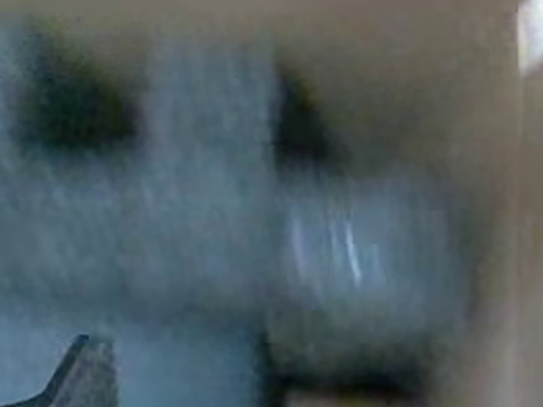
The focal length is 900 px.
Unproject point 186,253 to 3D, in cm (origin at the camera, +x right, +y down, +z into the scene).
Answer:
(-2.5, 1.6, 27.9)

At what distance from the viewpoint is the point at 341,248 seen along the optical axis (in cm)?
28.3

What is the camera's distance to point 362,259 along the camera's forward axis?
0.283m

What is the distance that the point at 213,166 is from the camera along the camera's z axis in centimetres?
28.4

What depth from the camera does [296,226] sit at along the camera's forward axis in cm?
28.3

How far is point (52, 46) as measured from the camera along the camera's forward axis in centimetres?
28.2

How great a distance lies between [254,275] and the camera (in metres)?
0.278

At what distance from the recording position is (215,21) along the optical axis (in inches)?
10.49

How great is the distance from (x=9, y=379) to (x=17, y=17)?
14.0cm

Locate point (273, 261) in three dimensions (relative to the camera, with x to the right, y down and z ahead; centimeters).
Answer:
(0.1, 1.8, 28.0)

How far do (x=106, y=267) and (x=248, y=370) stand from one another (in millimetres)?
97

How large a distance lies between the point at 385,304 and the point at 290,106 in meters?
0.074

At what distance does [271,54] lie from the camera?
28.1 centimetres

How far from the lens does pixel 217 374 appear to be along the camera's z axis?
35.0cm

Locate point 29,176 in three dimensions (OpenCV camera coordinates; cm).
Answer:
(-7.2, -0.7, 27.8)

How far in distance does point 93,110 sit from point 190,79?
3.8 cm
